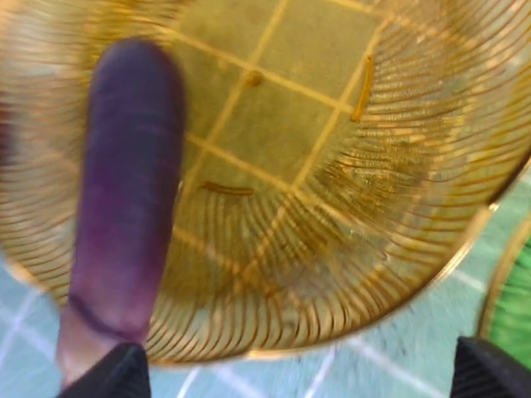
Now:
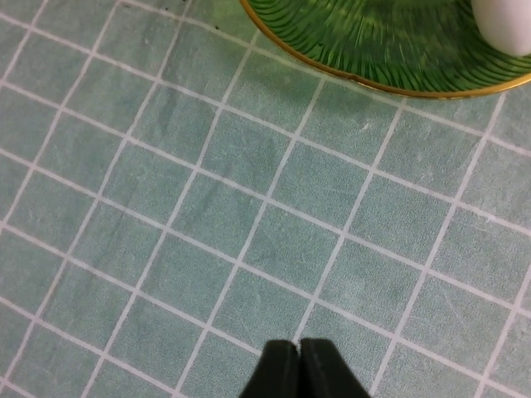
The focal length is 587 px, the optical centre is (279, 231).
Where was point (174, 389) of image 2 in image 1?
out of view
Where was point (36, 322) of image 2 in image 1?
out of view
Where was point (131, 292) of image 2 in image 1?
out of view
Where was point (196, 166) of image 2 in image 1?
out of view
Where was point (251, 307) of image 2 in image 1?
out of view
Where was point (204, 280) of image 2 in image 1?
out of view
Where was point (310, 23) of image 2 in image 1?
out of view
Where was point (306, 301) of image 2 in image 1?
out of view
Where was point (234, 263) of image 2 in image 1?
out of view
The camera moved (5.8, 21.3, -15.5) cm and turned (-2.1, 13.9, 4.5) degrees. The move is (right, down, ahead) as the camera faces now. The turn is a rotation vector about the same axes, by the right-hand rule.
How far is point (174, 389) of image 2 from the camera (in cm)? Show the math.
Match in image 1: out of view, so can't triangulate
Depth by eye ≈ 32.8 cm
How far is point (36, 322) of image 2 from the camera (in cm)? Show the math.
Match in image 1: out of view, so can't triangulate
Depth by eye ≈ 34.9 cm
